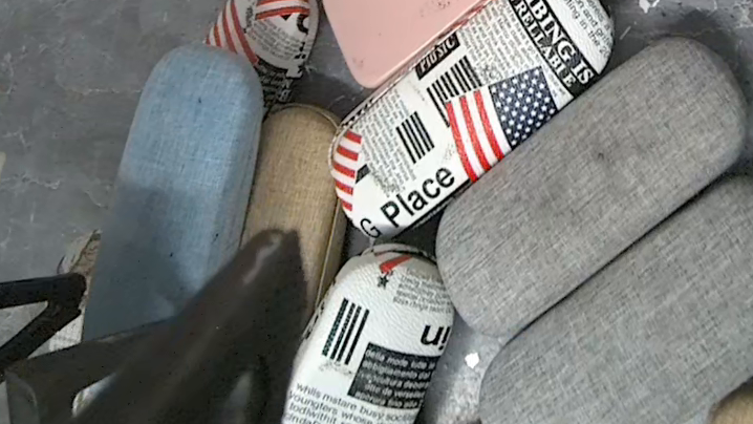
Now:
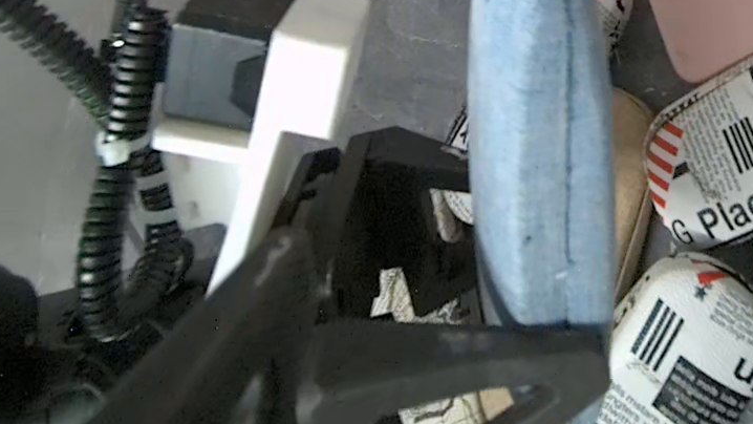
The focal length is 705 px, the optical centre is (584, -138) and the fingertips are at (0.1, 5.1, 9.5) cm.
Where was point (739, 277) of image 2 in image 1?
[422, 254]
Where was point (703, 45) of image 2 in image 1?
[375, 51]
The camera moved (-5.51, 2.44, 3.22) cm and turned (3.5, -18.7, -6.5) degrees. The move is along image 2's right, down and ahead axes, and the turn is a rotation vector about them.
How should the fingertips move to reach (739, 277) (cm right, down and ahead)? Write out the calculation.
Match in image 1: (422, 254)
Lens distortion: small
Corrected for the turn = (422, 254) rotated by (-3.5, 18.7, 6.5) degrees = (607, 291)
Parallax in x = 607 - 739 = -132 px
Pixels from centre = 607 - 584 = 23 px
Depth = (focal length * move right - pixels from centre * move ahead) / parallax = (705 * (-5.51) - 23 * 3.22) / (-132) = (-3884.55 - 74.06) / (-132) = -3958.61 / (-132) = 30.0 cm
Right of the camera: about 6.6 cm
Down from the camera: about 16.5 cm
From the fingertips = (right, down, depth) - fingertips = (6.6, 16.5, 30.0) - (0.1, 5.1, 9.5) = (6.5, 11.4, 20.5) cm
If I closed now, would that point be between the fingertips? no
